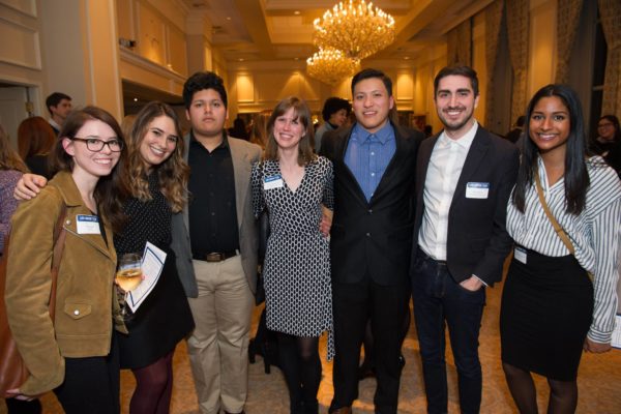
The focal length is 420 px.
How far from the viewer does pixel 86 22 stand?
4547 millimetres

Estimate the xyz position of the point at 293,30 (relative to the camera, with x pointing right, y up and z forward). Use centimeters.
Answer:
(-48, 497, 1179)

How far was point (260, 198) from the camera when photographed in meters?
2.27

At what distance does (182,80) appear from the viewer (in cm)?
865

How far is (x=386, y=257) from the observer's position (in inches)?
85.2

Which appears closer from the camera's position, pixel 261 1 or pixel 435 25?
pixel 261 1

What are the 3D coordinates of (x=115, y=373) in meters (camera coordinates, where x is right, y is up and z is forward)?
(-0.74, -0.63, 1.59)

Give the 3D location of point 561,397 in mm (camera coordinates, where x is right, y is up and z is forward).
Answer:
(1133, -862, 1888)

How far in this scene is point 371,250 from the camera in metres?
2.16

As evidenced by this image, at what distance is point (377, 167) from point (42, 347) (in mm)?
1612

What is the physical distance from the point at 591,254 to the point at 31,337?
207cm

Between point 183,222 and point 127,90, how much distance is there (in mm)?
5794

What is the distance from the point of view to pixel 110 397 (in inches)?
58.2

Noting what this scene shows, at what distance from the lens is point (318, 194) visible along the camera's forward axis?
2.15 metres

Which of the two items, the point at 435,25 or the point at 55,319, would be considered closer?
the point at 55,319

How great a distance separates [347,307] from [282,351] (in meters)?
0.44

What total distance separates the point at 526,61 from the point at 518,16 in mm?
920

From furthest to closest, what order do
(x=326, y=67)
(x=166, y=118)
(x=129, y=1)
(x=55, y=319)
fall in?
(x=326, y=67), (x=129, y=1), (x=166, y=118), (x=55, y=319)

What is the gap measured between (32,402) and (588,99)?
7562mm

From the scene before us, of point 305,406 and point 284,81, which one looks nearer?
point 305,406

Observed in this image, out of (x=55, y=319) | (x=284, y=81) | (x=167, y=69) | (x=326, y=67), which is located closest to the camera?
(x=55, y=319)

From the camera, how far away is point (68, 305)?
1374 millimetres

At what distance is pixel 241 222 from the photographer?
2211 millimetres
